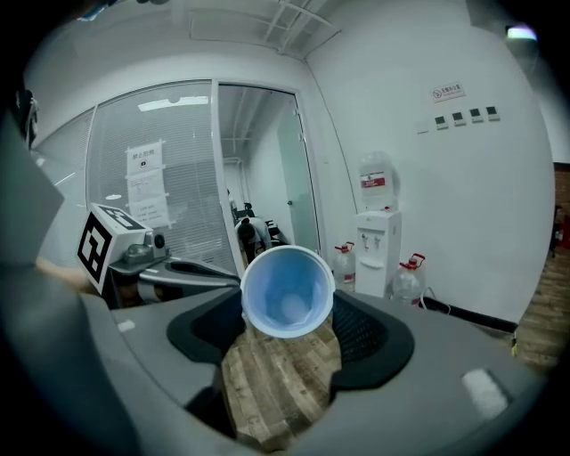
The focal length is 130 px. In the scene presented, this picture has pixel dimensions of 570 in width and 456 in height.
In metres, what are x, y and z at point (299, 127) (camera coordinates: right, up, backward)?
(0.154, 1.096, -1.321)

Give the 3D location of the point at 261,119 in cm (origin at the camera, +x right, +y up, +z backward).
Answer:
(-58.9, 251.4, -270.9)

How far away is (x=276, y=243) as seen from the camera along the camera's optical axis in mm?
3117

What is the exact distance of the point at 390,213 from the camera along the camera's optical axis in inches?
33.12

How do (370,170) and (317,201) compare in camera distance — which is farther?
(317,201)

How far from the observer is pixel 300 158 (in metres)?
1.478

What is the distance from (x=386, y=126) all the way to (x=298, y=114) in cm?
94.5

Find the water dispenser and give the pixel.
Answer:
[377, 240]

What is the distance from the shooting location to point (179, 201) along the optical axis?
33.55 inches

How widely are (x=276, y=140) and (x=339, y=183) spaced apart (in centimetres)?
171.8

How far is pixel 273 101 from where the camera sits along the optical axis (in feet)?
6.721

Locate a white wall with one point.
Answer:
[462, 195]

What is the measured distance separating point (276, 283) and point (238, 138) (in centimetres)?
442.1

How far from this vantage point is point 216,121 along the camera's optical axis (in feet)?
2.903

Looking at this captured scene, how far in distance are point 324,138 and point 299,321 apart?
5.673 feet

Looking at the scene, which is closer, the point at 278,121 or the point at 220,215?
the point at 220,215

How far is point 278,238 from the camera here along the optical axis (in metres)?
3.302

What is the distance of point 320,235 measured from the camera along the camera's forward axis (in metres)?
1.469

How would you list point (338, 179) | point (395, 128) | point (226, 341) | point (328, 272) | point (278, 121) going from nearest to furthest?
1. point (226, 341)
2. point (328, 272)
3. point (395, 128)
4. point (338, 179)
5. point (278, 121)
